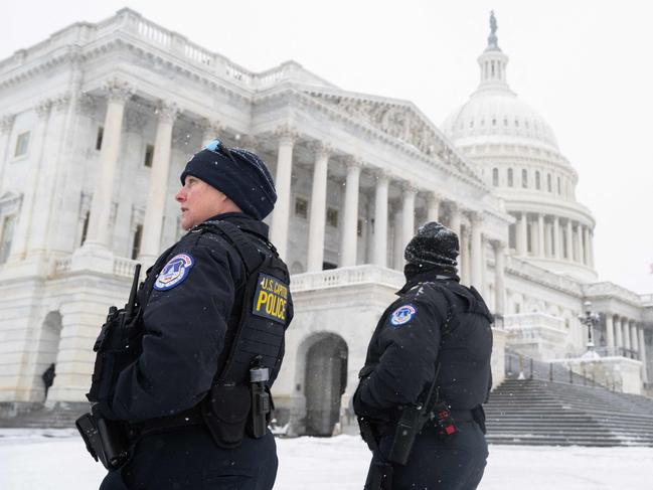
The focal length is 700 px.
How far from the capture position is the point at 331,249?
43.5 meters

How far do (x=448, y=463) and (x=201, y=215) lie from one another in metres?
2.15

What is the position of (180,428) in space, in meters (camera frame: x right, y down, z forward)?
(-0.63, 0.79, 3.01)

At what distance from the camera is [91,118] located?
1280 inches

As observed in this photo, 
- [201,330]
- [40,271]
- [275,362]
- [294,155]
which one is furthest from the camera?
[294,155]

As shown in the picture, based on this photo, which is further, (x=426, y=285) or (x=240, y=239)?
(x=426, y=285)

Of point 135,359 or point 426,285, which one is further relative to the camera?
point 426,285

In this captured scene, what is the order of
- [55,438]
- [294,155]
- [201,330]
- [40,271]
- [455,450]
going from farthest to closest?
[294,155]
[40,271]
[55,438]
[455,450]
[201,330]

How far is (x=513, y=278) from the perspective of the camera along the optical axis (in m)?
71.5

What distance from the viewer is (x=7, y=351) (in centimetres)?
2892

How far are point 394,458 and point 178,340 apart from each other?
1.92 meters

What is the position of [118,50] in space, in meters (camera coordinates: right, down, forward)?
(-9.18, -8.56, 30.86)

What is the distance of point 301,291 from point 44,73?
54.2 ft

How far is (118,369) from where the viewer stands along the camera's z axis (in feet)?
9.96

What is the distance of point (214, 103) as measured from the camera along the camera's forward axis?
34781 mm

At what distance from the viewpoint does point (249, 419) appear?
3115mm

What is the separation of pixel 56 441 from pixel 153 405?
16.5 metres

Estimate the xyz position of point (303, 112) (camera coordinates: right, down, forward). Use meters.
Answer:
(-1.20, -6.92, 36.47)

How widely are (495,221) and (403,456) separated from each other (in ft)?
173

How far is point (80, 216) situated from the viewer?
31453 millimetres

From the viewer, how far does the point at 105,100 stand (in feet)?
107

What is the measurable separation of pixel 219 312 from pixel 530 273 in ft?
246

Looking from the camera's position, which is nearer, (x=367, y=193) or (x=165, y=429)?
(x=165, y=429)
